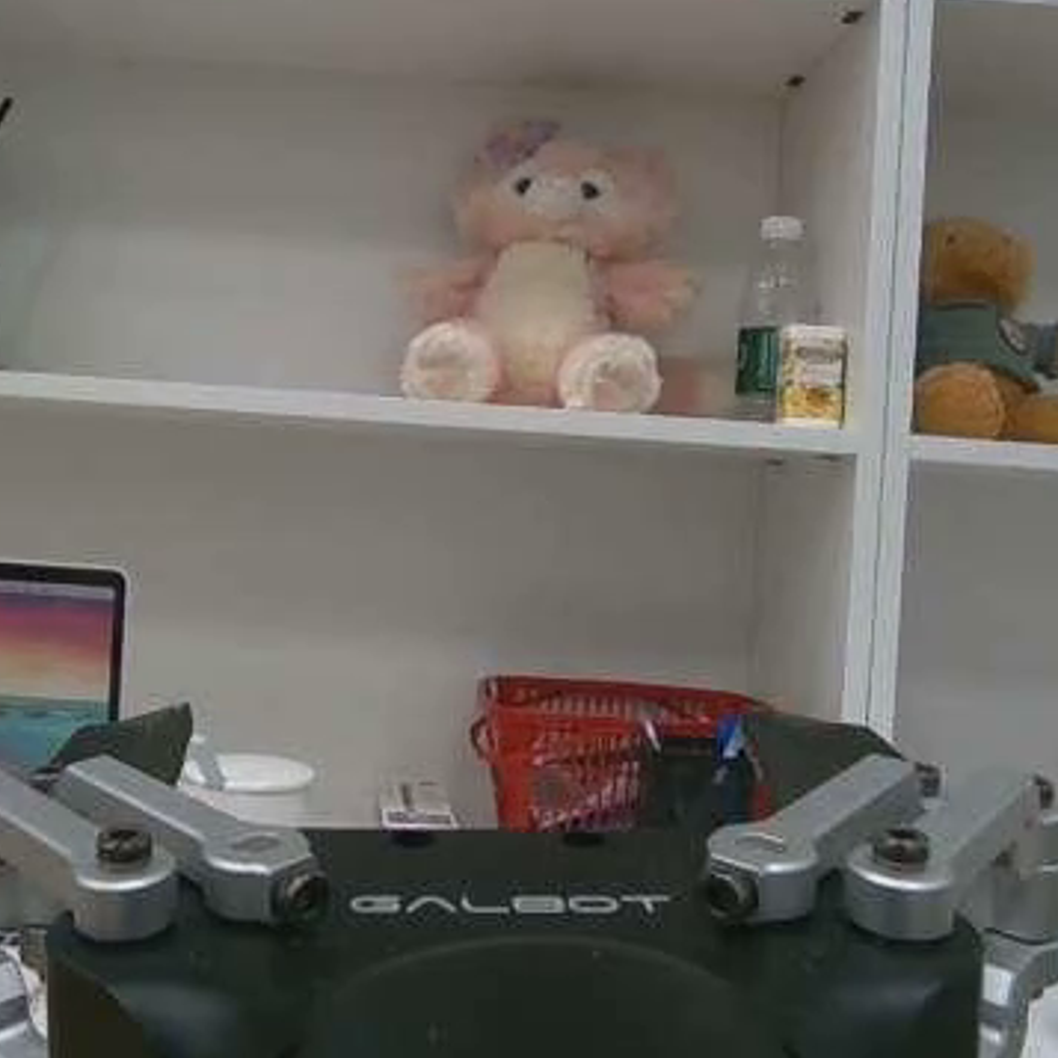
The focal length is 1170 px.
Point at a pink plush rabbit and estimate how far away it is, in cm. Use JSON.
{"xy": [540, 321], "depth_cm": 94.7}
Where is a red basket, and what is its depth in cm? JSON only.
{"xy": [561, 742], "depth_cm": 89.4}
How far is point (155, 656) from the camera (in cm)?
108.3
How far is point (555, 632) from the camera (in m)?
1.084
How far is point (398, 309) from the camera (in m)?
1.091
